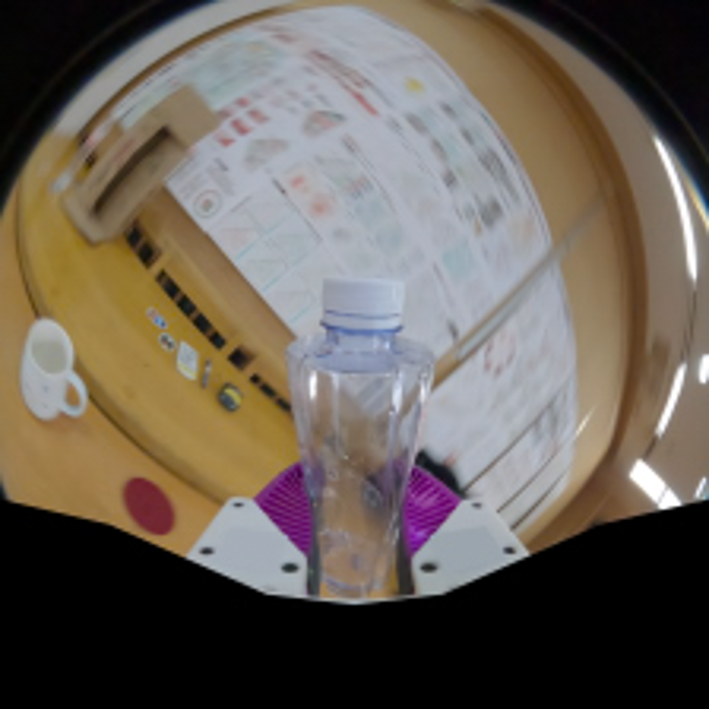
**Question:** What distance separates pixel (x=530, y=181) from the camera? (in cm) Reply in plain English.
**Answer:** It's about 86.0 cm away.

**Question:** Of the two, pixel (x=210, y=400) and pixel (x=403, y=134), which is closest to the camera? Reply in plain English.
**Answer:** Pixel (x=210, y=400) is in front.

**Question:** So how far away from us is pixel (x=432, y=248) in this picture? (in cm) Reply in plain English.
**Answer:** That's 84.6 cm.

